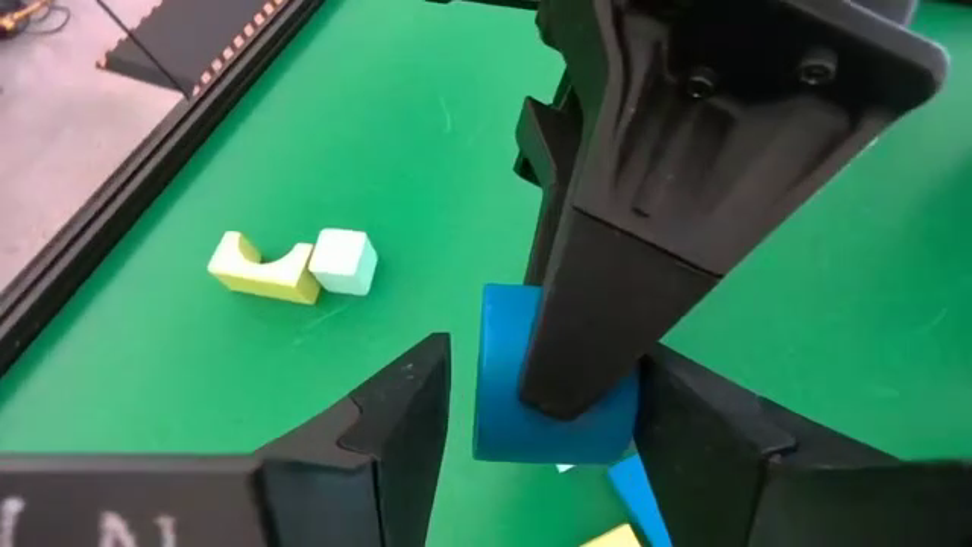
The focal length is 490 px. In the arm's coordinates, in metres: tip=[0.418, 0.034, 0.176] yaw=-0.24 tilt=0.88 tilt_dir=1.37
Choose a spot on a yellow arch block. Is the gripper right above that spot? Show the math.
Yellow arch block: pixel (261, 266)
Where the gripper would land: (535, 364)
Offset right in the image ≈ -0.152 m
Offset up in the image ≈ 0.115 m
Image right, in the arm's axes = (cos(yaw), sin(yaw)) = (cos(-0.24), sin(-0.24)) = (0.971, -0.238)
Image up, in the arm's axes = (-sin(yaw), cos(yaw)) = (0.238, 0.971)
Move = offset right × image right + offset up × image up = -0.152 × (0.971, -0.238) + 0.115 × (0.238, 0.971) = (-0.120, 0.148) m
New position = tip + move = (0.418, 0.034) + (-0.120, 0.148) = (0.298, 0.182) m
Length of the move = √((-0.120)² + 0.148²) = 0.191 m
Lined up (within 0.02 m)? 0.191 ≥ 0.02, so no
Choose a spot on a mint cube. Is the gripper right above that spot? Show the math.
Mint cube: pixel (345, 260)
Where the gripper would land: (535, 364)
Offset right in the image ≈ -0.102 m
Offset up in the image ≈ 0.117 m
Image right, in the arm's axes = (cos(yaw), sin(yaw)) = (cos(-0.24), sin(-0.24)) = (0.971, -0.238)
Image up, in the arm's axes = (-sin(yaw), cos(yaw)) = (0.238, 0.971)
Move = offset right × image right + offset up × image up = -0.102 × (0.971, -0.238) + 0.117 × (0.238, 0.971) = (-0.071, 0.138) m
New position = tip + move = (0.418, 0.034) + (-0.071, 0.138) = (0.347, 0.172) m
Length of the move = √((-0.071)² + 0.138²) = 0.155 m
Lined up (within 0.02 m)? 0.155 ≥ 0.02, so no
